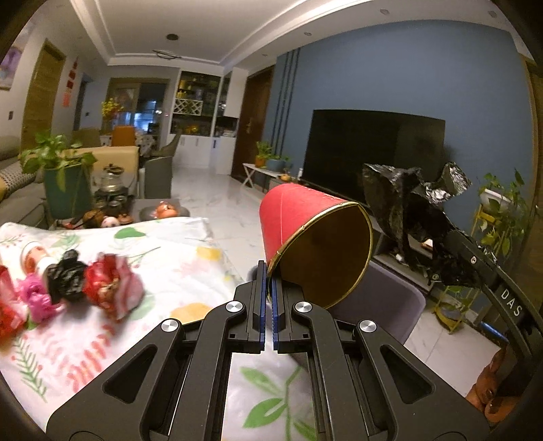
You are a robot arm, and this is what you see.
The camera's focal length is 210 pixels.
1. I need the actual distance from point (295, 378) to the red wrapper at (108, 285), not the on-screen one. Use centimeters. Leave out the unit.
23.3
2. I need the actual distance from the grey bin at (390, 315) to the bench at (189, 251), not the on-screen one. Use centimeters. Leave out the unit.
38.9
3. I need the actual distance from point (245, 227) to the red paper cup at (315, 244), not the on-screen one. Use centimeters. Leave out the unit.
179.0
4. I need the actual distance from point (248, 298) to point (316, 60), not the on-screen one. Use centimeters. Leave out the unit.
291.8
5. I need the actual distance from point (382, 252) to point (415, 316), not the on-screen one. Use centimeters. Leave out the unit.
123.5
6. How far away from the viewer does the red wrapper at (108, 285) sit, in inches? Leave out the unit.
6.5
